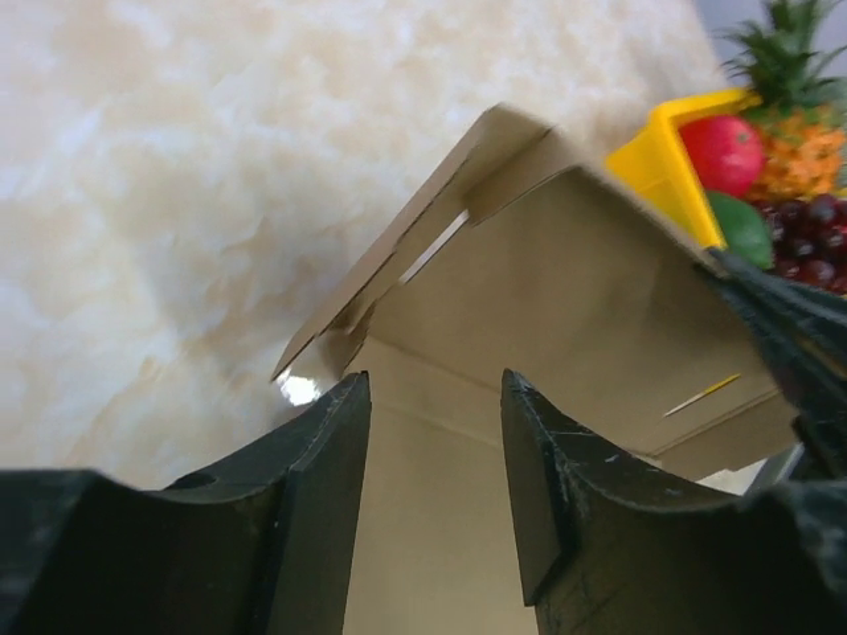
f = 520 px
With columns numbered from the left edge, is the column shift that would bring the yellow fruit tray at pixel (x=651, y=164) to the centre positive or negative?
=> negative
A card covers exactly one half of the image, right or left. Which half must it be if the part of the yellow fruit tray at pixel (x=651, y=164) is hidden?
=> right
